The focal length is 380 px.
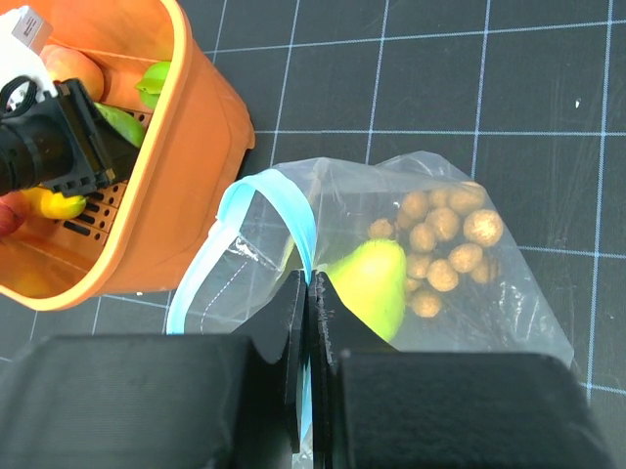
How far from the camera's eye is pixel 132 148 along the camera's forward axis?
0.396 m

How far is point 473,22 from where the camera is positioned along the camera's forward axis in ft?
1.267

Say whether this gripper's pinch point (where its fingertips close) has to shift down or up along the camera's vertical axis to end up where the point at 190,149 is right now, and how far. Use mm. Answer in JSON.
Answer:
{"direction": "up", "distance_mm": 91}

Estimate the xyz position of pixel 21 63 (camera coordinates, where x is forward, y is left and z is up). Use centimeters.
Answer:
(31.2, 24.2, 14.1)

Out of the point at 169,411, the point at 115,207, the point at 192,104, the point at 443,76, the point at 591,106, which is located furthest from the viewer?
the point at 115,207

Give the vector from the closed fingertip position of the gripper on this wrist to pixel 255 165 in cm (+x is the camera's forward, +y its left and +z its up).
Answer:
(28.8, 6.4, 9.6)

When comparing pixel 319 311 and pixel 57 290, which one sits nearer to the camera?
pixel 319 311

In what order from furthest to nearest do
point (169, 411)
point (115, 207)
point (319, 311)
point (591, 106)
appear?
point (115, 207) → point (591, 106) → point (319, 311) → point (169, 411)

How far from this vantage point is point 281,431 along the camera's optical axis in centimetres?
6.2

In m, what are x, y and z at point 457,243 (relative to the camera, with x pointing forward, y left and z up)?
(0.337, -0.126, -0.009)

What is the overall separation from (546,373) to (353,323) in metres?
0.061

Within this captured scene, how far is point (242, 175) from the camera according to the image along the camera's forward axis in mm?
442

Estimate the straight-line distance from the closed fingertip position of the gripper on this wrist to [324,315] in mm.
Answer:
53

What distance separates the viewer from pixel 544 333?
1.059 feet

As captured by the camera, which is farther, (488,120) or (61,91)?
(488,120)

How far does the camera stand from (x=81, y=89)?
1.107 ft

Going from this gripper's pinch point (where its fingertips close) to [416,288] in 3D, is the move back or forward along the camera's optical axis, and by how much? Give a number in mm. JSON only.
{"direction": "forward", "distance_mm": 178}

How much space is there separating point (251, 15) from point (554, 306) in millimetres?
463

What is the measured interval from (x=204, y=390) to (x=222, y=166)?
1.205 feet

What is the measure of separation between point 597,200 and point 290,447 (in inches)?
14.26

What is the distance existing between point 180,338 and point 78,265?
19.03 inches

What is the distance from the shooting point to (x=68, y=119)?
1.068ft

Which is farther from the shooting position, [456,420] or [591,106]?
[591,106]

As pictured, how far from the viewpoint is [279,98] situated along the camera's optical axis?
0.443 metres

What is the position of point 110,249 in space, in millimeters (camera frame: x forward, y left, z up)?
(282, 151, -12)

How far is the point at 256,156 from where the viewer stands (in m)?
0.439

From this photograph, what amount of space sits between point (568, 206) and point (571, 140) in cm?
6.1
